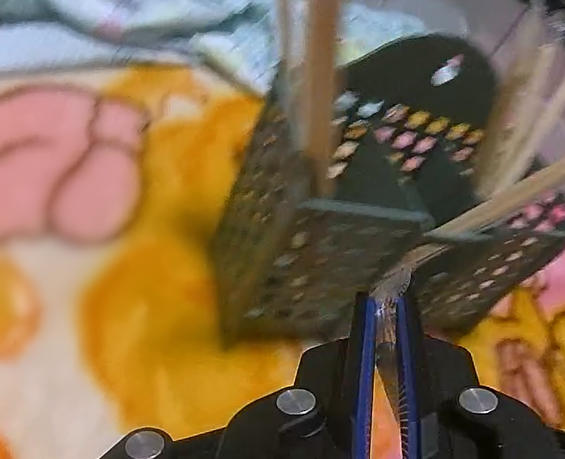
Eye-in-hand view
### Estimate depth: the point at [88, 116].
308 mm

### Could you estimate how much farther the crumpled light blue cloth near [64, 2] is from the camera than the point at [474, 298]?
60 mm

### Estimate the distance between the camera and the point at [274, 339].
257 mm

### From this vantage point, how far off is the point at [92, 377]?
205 mm

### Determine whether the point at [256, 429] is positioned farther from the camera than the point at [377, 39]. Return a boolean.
false

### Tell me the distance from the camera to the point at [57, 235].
244 mm

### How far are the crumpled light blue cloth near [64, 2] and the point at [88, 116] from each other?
117 mm

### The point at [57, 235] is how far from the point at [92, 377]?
82 mm

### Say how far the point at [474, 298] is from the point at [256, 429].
237 mm

